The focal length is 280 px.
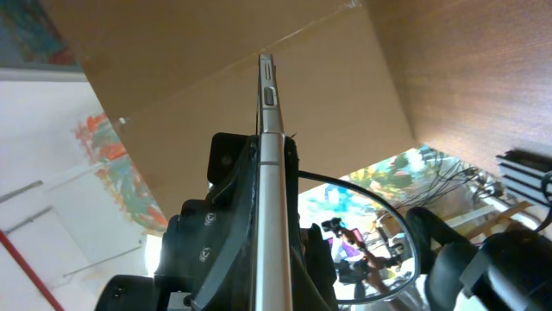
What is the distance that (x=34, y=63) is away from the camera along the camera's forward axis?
186.6 cm

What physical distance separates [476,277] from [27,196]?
3.290 m

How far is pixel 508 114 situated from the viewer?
0.376 m

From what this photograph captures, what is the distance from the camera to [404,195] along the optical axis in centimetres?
236.1

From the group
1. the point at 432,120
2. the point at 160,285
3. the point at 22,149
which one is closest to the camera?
the point at 160,285

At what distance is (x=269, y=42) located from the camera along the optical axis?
2.397 feet

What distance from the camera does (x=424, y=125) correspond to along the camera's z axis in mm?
654

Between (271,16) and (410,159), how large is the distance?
1972 mm

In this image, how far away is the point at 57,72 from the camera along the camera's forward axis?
6.506 ft

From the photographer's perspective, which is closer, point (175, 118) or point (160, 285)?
point (160, 285)

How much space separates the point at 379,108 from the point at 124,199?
2.564 m

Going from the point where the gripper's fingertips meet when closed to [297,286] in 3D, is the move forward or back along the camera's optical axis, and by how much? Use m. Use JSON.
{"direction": "back", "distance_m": 0.031}

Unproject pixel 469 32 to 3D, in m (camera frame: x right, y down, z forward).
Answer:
(0.268, -0.167, 0.379)

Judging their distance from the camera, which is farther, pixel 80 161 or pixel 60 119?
pixel 80 161

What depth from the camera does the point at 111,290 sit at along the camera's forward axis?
20.5 cm

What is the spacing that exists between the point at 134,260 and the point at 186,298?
3.073m

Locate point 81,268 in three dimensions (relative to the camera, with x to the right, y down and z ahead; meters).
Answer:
(-1.929, 1.136, 2.785)

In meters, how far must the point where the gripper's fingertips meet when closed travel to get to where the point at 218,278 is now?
0.037

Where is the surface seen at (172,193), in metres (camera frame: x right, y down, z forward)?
(-0.310, 0.119, 0.855)

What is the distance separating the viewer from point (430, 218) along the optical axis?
4.874 feet

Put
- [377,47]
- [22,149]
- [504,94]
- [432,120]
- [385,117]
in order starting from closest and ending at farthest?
[504,94]
[432,120]
[377,47]
[385,117]
[22,149]

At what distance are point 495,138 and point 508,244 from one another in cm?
25.2

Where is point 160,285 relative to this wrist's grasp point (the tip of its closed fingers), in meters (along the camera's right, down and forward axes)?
(-0.061, 0.036, 0.057)

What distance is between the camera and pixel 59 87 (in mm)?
2129

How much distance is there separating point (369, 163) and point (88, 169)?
104.45 inches

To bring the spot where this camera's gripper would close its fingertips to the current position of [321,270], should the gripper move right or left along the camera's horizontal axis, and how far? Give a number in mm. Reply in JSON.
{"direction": "right", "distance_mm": 29}
